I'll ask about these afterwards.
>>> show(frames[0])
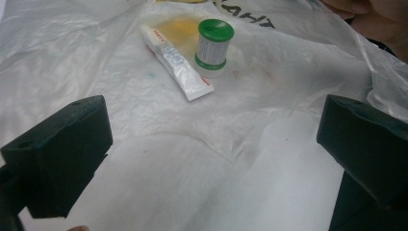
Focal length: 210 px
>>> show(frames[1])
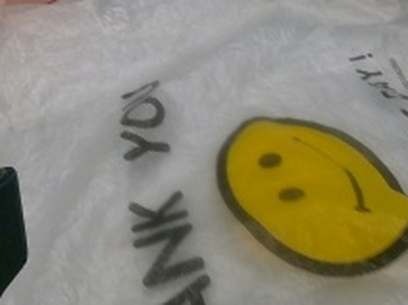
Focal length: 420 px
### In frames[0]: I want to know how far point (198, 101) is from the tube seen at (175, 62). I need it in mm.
About 55 millimetres.

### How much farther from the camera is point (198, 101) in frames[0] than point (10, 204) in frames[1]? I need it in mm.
150 millimetres.

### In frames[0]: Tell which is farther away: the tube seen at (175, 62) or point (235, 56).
Point (235, 56).

